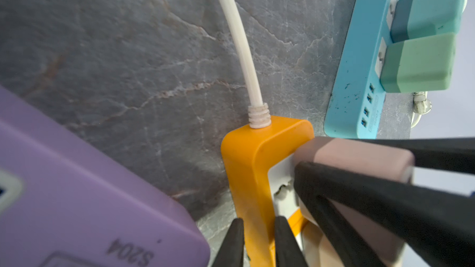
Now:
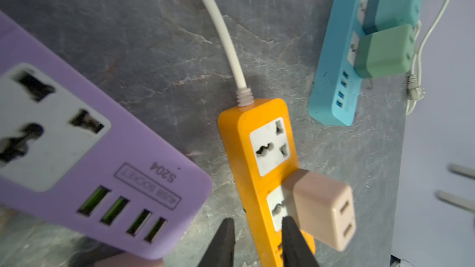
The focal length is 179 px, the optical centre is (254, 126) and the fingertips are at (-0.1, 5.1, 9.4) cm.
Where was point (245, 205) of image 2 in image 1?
[250, 252]
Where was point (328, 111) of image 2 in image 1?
[352, 131]
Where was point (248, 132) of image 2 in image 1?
[266, 169]
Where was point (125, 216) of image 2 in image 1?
out of view
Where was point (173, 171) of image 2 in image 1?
[148, 248]
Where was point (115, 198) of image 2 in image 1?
out of view
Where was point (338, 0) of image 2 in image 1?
out of view
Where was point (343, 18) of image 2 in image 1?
[370, 21]
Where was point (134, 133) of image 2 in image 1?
[76, 195]
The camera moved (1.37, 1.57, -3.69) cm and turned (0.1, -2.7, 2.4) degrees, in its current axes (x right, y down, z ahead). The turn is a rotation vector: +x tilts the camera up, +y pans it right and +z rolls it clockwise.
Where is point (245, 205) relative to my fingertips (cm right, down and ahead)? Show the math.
Match in image 1: (250, 252)
Lens distortion: small
With the camera's turn undone = (250, 252) rotated by (-0.1, 2.7, -2.4) degrees = (264, 252)
Shift in y = 252 - 205 = 47 px
Pixels from centre = 252 - 126 = 126 px
Depth = (focal length * move down - pixels from centre * move ahead) / shift = (179 * 1.57 - 126 * (-3.69)) / 47 = (281.03 - (-464.94)) / 47 = 745.97 / 47 = 15.9 cm
Right of the camera ~ -0.8 cm
Down from the camera ~ 6.6 cm
Offset = (right, down, depth) - fingertips = (-0.8, 6.6, 15.9) - (-0.1, 5.1, 9.4) = (-0.7, 1.5, 6.5) cm
Between the fingers? no
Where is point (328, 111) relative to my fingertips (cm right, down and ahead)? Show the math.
Match in image 1: (352, 131)
Lens distortion: small
With the camera's turn undone = (352, 131) rotated by (-0.1, 2.7, -2.4) degrees = (363, 127)
Shift in x = 363 - 328 = 35 px
Pixels from centre = 363 - 254 = 109 px
Depth = (focal length * move right - pixels from centre * move ahead) / shift = (179 * 1.37 - 109 * (-3.69)) / 35 = (245.23 - (-402.21)) / 35 = 647.44 / 35 = 18.5 cm
Right of the camera = (x - centre x) * depth / focal length = (328 - 254) * 18.5 / 179 = 7.6 cm
Down from the camera = (y - centre y) * depth / focal length = (111 - 126) * 18.5 / 179 = -1.6 cm
Offset = (right, down, depth) - fingertips = (7.6, -1.6, 18.5) - (-0.1, 5.1, 9.4) = (7.7, -6.7, 9.1) cm
Between the fingers? no
